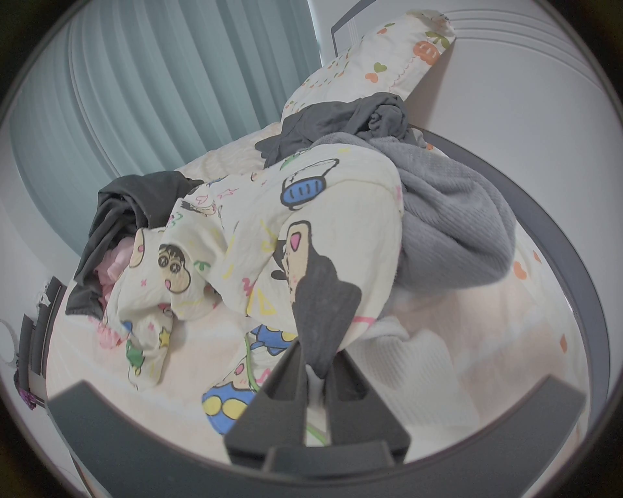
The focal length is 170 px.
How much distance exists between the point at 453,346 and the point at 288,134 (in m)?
0.36

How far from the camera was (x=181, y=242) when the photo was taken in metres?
0.14

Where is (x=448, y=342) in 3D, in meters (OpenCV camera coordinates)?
(0.108, 0.074, 0.098)

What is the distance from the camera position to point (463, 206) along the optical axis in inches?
3.52

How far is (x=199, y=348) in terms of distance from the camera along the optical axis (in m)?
0.13

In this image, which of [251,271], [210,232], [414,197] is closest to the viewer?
[251,271]

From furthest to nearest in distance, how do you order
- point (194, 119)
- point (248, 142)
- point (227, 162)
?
point (194, 119), point (248, 142), point (227, 162)

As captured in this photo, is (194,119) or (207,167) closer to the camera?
(207,167)

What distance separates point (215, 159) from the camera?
53.5 cm

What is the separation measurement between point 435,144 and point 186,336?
0.56m

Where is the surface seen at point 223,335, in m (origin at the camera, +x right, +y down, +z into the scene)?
(-0.082, 0.080, 0.134)

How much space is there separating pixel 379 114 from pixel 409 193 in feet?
0.45

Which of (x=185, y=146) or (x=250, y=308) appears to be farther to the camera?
(x=185, y=146)

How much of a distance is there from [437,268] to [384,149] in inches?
5.18

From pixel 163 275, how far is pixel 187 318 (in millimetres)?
52

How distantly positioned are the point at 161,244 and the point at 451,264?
23.9 centimetres

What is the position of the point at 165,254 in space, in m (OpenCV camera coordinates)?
(-0.136, 0.005, 0.125)

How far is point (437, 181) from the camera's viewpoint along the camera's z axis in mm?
114

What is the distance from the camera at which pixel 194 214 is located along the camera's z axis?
165mm

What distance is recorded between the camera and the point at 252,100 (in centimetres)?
83.9

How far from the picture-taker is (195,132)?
0.84 meters

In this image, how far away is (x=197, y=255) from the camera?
0.14 metres

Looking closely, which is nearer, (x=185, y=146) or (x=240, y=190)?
(x=240, y=190)
